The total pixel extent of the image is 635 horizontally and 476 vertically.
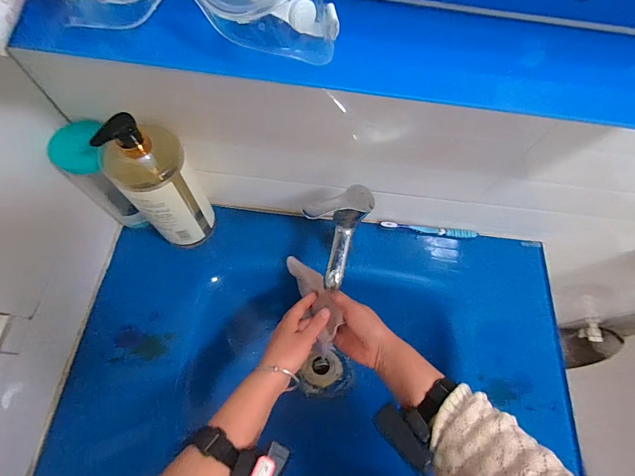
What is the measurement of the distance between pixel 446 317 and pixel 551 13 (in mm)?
461

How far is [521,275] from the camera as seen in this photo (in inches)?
24.38

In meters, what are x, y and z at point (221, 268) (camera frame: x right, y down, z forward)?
(-0.171, 0.054, 0.596)

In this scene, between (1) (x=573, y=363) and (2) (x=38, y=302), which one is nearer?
(2) (x=38, y=302)

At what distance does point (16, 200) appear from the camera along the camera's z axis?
0.386 meters

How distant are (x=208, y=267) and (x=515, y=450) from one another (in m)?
0.492

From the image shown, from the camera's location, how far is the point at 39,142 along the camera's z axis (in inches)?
15.97

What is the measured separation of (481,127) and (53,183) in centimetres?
56.0

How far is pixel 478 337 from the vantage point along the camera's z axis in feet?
1.909

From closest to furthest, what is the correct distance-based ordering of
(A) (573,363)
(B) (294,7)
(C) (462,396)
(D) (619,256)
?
(B) (294,7) → (C) (462,396) → (D) (619,256) → (A) (573,363)

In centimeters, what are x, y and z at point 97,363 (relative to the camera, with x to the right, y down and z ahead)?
(-33.9, 19.4, 51.6)

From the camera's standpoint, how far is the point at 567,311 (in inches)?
50.73

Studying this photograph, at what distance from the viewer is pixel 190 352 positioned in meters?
0.565

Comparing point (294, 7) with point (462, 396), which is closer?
point (294, 7)

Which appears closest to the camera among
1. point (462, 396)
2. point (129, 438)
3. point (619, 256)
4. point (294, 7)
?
point (294, 7)

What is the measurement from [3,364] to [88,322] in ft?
0.455

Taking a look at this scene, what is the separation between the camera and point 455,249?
0.634m

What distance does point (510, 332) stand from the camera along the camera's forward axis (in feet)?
1.923

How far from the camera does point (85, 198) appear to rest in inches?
19.29

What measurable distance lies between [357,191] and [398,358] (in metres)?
0.225

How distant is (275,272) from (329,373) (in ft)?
0.773

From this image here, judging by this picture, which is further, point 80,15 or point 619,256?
point 619,256

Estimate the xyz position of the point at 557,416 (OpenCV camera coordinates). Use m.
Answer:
(0.382, 0.284, 0.532)
